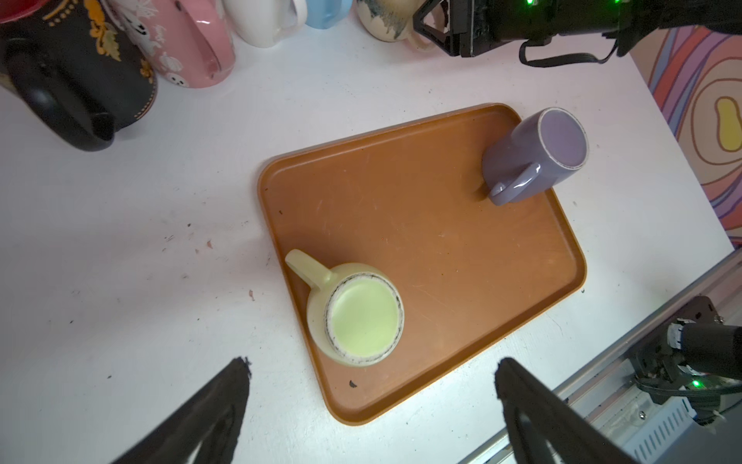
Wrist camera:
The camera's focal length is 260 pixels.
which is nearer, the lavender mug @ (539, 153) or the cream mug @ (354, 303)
the cream mug
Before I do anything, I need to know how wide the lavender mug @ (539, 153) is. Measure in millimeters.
78mm
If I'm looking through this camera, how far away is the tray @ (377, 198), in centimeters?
31.1cm
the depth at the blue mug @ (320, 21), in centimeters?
33.3cm
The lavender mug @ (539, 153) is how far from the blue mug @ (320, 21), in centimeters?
30.6cm
